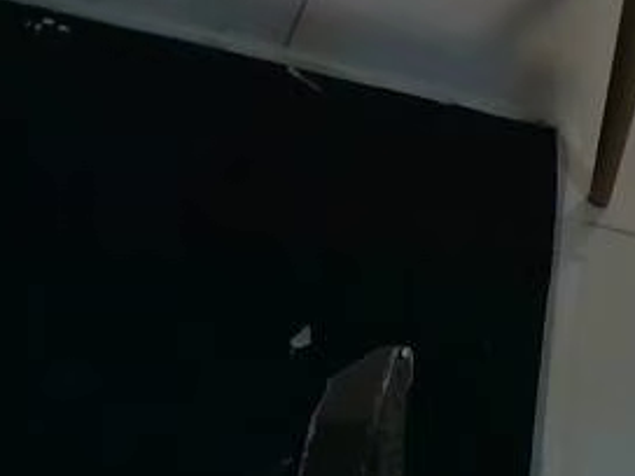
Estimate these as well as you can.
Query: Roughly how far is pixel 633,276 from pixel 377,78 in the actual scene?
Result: 0.397m
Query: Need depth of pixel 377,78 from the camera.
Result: 1.178m
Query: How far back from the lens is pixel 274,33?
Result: 1.214m
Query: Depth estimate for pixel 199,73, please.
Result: 1.154m
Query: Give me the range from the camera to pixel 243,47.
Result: 1.194m
